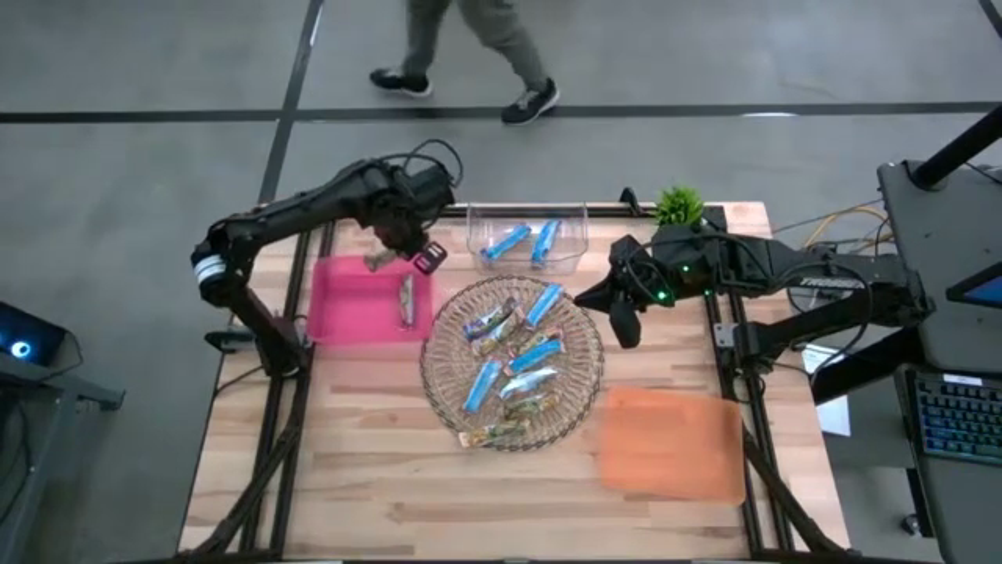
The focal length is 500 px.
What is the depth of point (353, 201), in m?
0.68
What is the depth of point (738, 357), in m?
0.92
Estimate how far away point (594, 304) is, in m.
0.76
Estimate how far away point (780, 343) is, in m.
0.86
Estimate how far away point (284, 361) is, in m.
0.92
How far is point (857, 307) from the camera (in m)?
0.75
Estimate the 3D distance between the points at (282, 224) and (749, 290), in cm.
61.1
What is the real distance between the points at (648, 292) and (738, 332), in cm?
33.1
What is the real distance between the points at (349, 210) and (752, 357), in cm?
72.9
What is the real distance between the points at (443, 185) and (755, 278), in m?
0.45
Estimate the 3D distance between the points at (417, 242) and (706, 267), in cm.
47.0
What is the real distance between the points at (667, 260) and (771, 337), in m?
0.39
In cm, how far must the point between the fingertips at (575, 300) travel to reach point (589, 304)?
2.6
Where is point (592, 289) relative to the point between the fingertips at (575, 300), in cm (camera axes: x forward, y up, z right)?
-1.6, 1.7, 2.4
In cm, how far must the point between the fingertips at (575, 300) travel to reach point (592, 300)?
3.6
